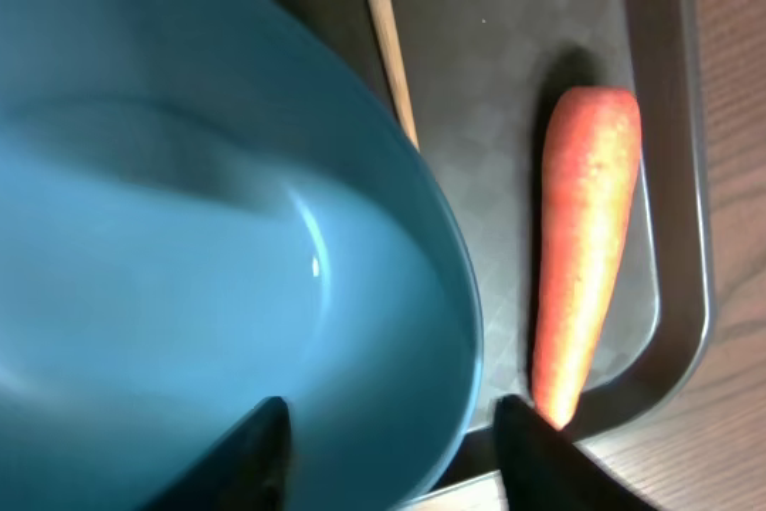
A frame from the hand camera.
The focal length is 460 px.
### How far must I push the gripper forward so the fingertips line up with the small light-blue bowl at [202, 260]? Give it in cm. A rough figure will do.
Only counting the approach direction, the small light-blue bowl at [202, 260] is forward of the fingertip plane by 7 centimeters.

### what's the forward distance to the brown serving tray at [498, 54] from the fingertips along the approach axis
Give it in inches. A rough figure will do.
The axial distance from the jaws to the brown serving tray at [498, 54] is 4 inches.

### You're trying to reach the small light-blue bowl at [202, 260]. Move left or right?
In this image, the small light-blue bowl at [202, 260] sits on the gripper's left.

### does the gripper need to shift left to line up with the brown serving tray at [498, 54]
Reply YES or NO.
NO.

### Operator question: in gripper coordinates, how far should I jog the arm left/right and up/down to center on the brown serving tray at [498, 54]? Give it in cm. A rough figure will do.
Aligning the claw with the brown serving tray at [498, 54] in the gripper frame takes 4 centimeters to the right and 7 centimeters up.

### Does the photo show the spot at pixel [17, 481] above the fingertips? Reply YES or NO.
NO.

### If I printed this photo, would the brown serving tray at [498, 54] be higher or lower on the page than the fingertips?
The brown serving tray at [498, 54] is higher in the photo.

